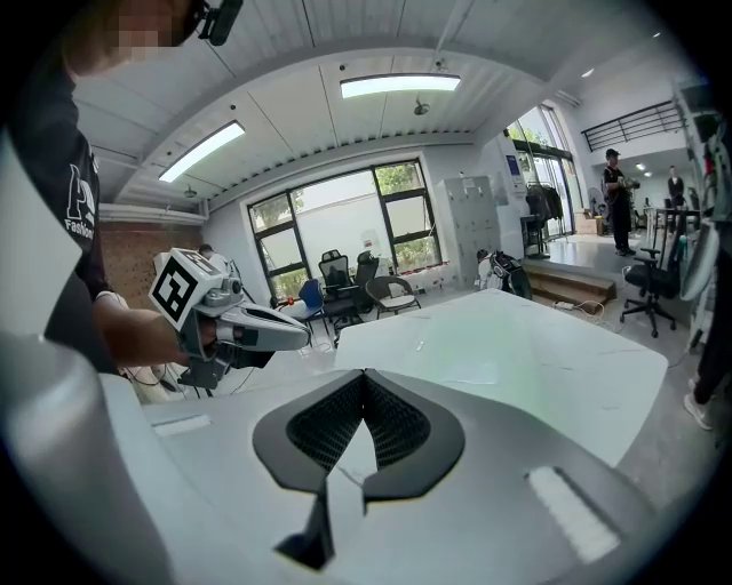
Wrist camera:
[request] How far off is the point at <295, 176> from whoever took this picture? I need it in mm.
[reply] About 2684mm.
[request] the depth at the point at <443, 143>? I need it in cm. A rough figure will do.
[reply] The point at <443, 143> sits about 251cm away.
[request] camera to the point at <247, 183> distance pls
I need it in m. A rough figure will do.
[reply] Maybe 2.58m.
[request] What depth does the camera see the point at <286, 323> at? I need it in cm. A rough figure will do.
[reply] Roughly 21cm from the viewpoint.
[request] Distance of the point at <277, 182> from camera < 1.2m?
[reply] no
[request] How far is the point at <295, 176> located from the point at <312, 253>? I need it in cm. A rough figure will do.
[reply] Roughly 146cm in a straight line.
